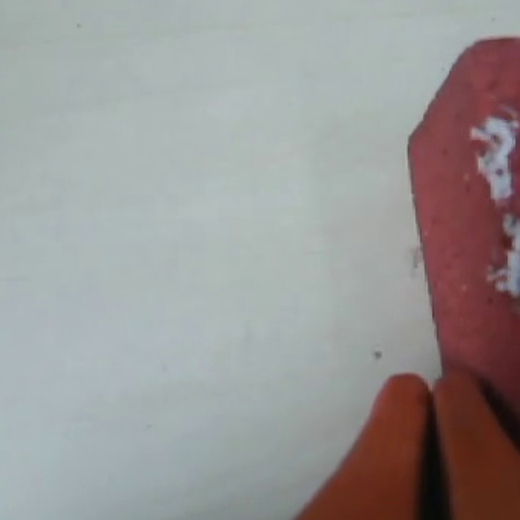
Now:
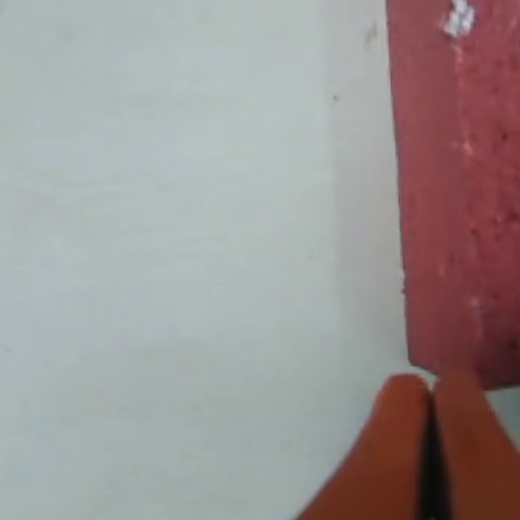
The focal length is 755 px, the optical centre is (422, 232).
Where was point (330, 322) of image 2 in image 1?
out of view
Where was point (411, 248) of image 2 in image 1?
out of view
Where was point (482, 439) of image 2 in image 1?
on the gripper
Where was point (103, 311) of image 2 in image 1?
out of view
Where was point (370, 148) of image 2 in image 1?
hidden
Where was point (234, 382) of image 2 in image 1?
out of view
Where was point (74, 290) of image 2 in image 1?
out of view
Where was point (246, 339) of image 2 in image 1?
out of view
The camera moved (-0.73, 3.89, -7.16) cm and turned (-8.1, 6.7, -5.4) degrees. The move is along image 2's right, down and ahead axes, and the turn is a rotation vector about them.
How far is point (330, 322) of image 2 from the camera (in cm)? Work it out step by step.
Match in image 1: out of view, so can't triangulate
Depth ≈ 21.1 cm
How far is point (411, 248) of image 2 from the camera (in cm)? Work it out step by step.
Match in image 1: out of view, so can't triangulate
Depth ≈ 20.9 cm
